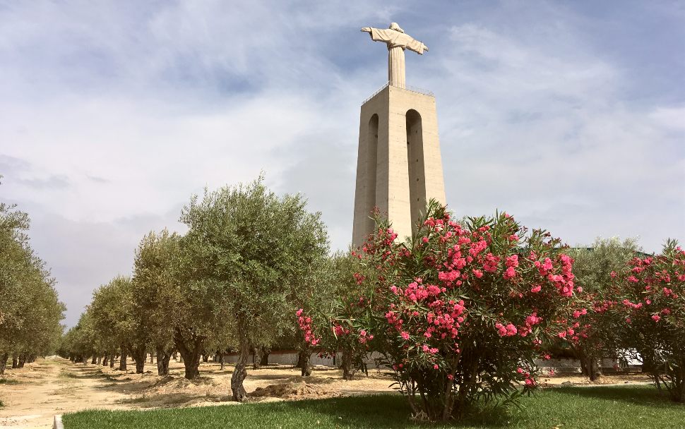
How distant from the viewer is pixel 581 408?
55.3 ft

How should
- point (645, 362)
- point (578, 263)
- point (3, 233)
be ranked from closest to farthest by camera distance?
point (645, 362), point (3, 233), point (578, 263)

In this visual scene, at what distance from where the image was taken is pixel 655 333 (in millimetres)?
18969

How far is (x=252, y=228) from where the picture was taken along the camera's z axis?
21.2 meters

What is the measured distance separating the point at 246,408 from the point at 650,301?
16.2 metres

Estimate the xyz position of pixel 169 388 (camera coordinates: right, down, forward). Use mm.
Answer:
(-10554, 10597, 28359)

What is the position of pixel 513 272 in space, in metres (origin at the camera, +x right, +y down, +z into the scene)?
(4.25, 1.43, 11.61)

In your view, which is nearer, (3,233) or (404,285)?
(404,285)

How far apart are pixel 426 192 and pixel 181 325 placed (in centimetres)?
3954

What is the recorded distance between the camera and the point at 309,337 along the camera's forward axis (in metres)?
14.0

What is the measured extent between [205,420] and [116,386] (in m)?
27.2

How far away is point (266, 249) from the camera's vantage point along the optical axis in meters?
21.0

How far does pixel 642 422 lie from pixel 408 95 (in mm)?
58236

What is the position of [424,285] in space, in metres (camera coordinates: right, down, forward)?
(2.27, 1.96, 12.85)

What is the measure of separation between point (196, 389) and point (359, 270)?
44.6 ft

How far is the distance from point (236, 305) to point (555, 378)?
29346mm

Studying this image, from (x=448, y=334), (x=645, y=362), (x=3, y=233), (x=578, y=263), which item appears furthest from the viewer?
(x=578, y=263)

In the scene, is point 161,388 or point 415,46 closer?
point 161,388

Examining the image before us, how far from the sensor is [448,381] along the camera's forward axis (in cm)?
1318

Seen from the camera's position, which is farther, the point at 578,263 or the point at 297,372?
the point at 297,372

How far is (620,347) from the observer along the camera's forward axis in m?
20.5

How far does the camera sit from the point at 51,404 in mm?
23609

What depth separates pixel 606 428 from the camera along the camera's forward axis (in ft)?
43.3
